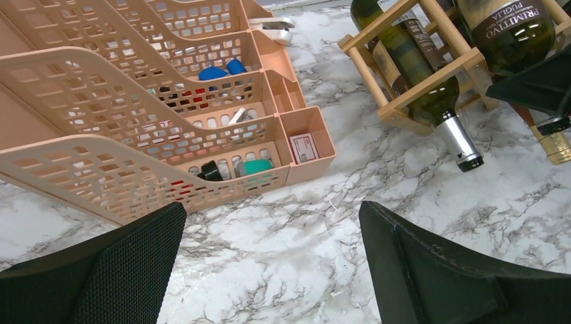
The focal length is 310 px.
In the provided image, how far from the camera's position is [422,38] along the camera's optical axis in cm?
39.9

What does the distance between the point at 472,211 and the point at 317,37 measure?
43.3cm

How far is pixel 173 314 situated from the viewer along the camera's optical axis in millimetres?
420

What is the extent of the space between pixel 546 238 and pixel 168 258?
629 millimetres

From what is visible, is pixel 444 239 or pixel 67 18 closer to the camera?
pixel 444 239

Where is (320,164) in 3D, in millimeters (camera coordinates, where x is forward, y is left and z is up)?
(445, -50, -3)

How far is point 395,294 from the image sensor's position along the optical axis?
104 mm

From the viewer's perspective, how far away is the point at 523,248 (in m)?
0.50

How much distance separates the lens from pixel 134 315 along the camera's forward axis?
9.8 cm

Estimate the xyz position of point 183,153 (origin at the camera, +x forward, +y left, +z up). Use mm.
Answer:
(465, 154, 13)

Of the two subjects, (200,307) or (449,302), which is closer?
(449,302)

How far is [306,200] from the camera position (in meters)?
0.50

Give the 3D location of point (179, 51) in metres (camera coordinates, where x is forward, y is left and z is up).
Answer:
(0.501, 0.172, 0.178)

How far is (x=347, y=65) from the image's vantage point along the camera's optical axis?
60.4 cm

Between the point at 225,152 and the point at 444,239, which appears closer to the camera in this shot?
the point at 444,239

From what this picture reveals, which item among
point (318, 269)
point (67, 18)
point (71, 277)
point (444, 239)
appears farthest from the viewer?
point (318, 269)

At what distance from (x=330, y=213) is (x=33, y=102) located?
1.291 feet

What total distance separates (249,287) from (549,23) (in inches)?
19.20

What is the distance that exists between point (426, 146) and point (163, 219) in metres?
0.53

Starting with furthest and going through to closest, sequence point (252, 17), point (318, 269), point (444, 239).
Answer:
point (252, 17) → point (318, 269) → point (444, 239)

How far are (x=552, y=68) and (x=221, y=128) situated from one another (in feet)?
1.28

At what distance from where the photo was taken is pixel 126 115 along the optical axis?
1.124 feet

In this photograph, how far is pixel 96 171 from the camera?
270 millimetres
